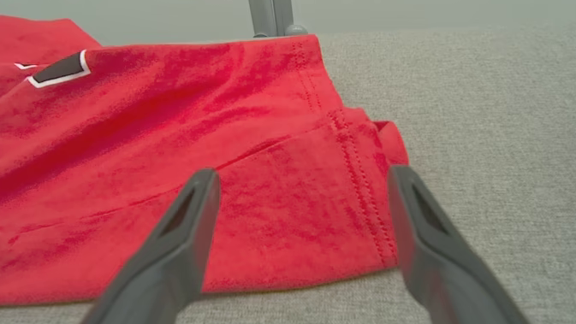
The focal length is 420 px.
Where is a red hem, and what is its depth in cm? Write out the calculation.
Pixel: (357, 181)
Endpoints: (338, 112), (390, 266)
Span in the image = sqrt((390 - 338)^2 + (266 - 112)^2) = 163 px
Actual span ≈ 7.2 cm
Depth = focal length * actual span / span in the image = 420 * 7.2 / 163 = 18.6 cm
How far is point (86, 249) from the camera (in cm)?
19.4
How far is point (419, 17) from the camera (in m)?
0.695
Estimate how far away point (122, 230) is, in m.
0.199
